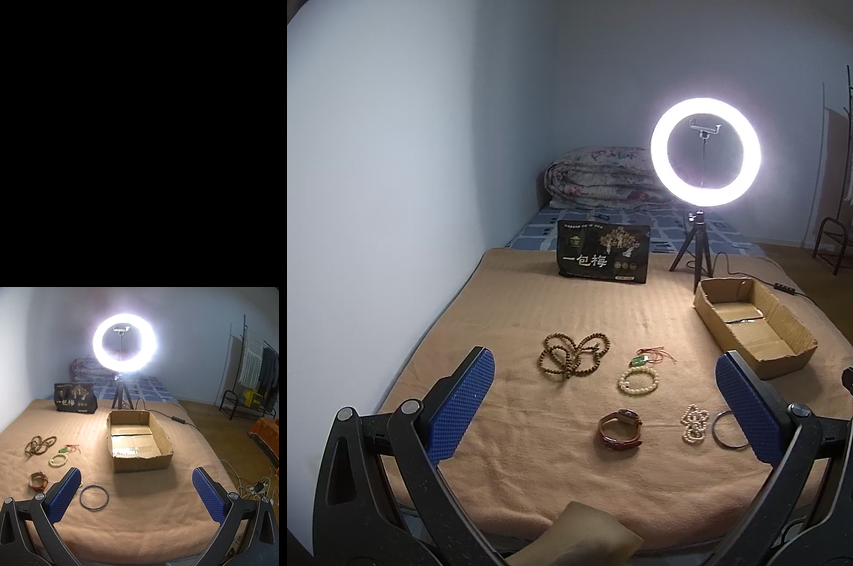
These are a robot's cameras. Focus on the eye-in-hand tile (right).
**Question:** how far away is the tan blanket at 523,322 from the camera in this shot
**Answer:** 52.0 cm.

**Question:** More than 7.8 cm wide: is that true of the black printed bag at 602,257?
**Answer:** Yes.

**Question:** Figure out the length of the black printed bag at 602,257.
**Answer:** 23.4 cm.

**Question:** Which is nearer in depth, the brown watch at 620,429 or the black printed bag at 602,257?
**Answer:** The brown watch.

**Question:** Could you work out the distance between the tan blanket at 523,322 and the black printed bag at 602,257?
**Answer:** 26.0 cm.

